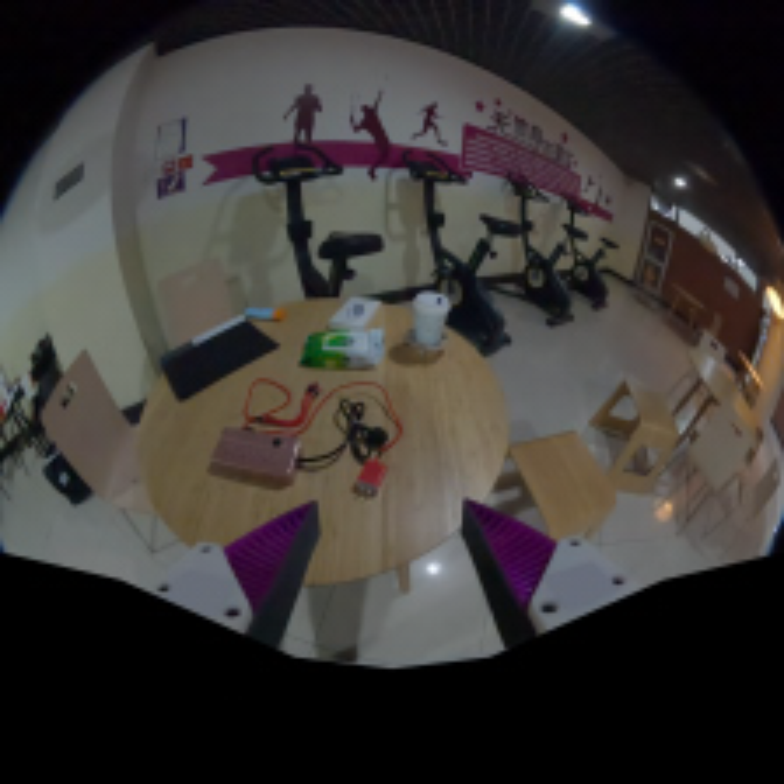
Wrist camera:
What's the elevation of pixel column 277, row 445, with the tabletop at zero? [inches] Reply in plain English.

Relative to the tabletop, the height of pixel column 277, row 445 is 1.2 inches.

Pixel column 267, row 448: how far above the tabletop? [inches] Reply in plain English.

Pixel column 267, row 448 is 1.2 inches above the tabletop.

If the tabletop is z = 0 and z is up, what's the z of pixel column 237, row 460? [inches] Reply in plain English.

Relative to the tabletop, the height of pixel column 237, row 460 is 1.2 inches.

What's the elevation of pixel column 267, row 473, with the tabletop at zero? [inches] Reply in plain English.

Pixel column 267, row 473 is 1.1 inches above the tabletop.

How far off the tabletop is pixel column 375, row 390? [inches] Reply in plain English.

Measured up from the tabletop, pixel column 375, row 390 is at 0.0 inches.

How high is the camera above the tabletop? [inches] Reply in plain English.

The camera is 17.7 inches above the tabletop.

